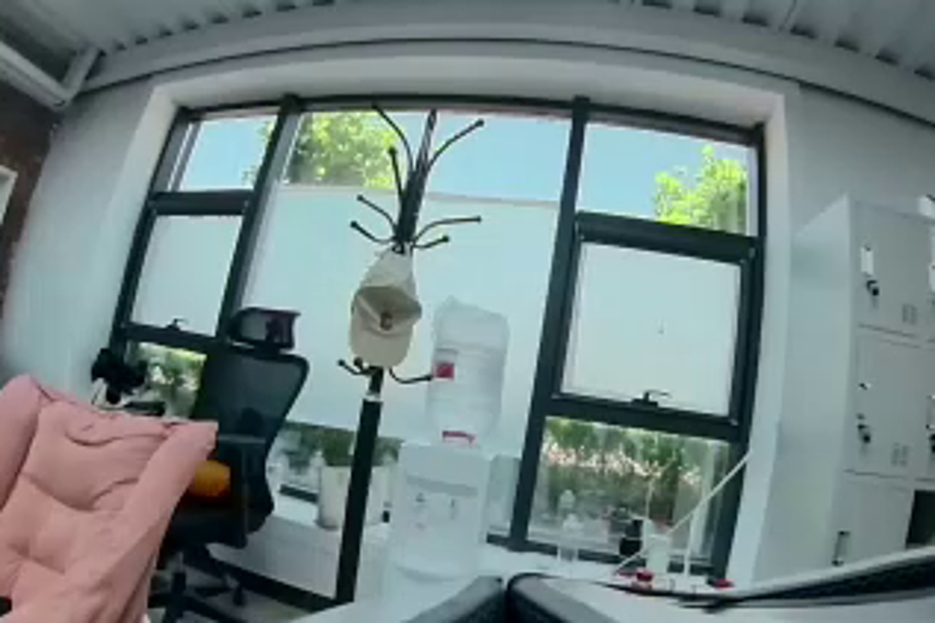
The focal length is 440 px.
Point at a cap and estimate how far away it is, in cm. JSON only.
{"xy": [387, 305], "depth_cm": 99.2}
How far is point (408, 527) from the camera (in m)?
1.358
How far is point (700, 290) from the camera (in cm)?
192.5
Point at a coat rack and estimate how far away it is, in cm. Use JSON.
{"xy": [420, 157], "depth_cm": 106.2}
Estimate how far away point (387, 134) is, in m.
2.251
